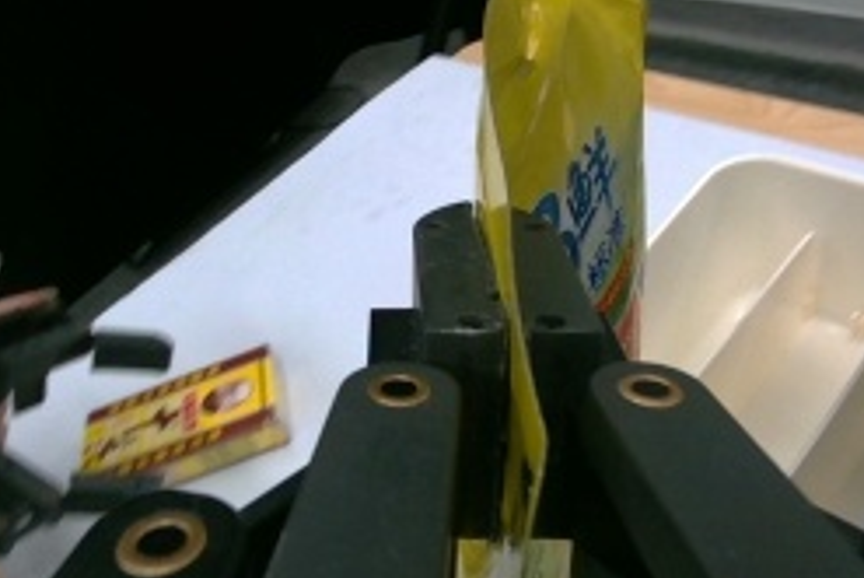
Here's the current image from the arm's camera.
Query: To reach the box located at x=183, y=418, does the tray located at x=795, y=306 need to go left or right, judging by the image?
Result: Left
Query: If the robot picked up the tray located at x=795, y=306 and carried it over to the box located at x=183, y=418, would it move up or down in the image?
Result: Down
